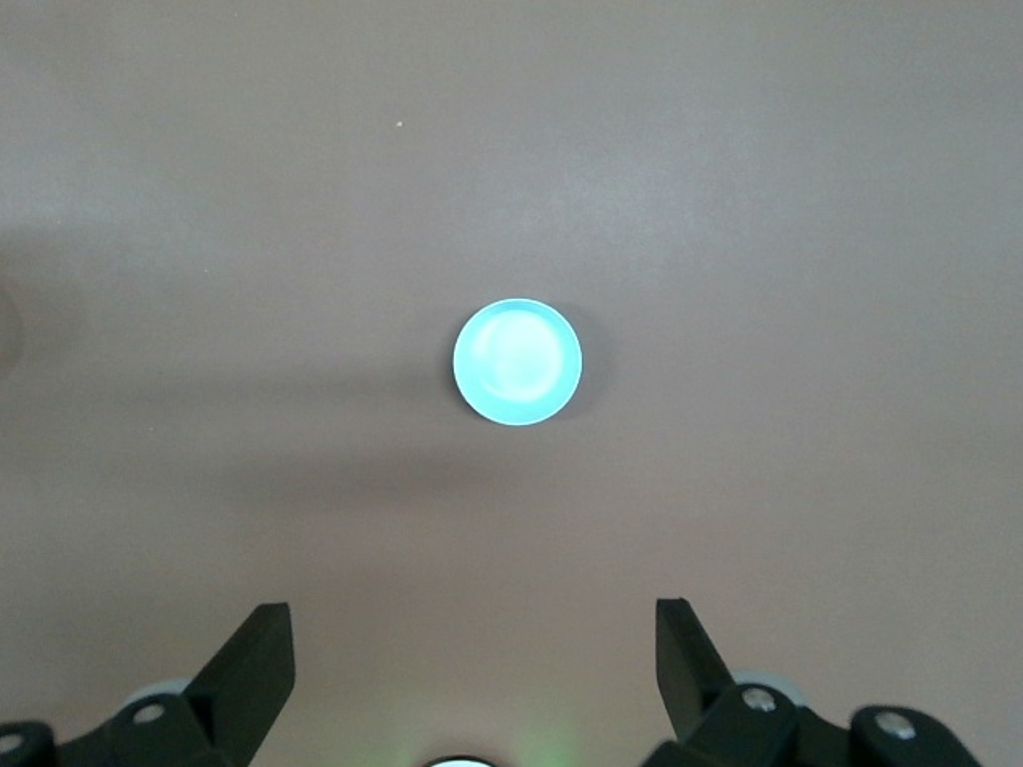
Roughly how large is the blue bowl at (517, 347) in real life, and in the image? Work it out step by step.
Actual size: about 11.9 cm
Opposite edges: (454, 361), (581, 361)
Apparent size = 581 - 454 = 127 px
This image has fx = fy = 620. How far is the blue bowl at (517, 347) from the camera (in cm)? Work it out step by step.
Depth = focal length * actual size / apparent size = 620 * 11.9 / 127 = 58.1 cm
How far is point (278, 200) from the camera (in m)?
0.586
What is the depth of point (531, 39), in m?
0.560
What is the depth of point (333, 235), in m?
0.591
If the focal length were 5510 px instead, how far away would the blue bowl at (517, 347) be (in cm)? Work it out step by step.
Depth = focal length * actual size / apparent size = 5510 * 11.9 / 127 = 516.3 cm
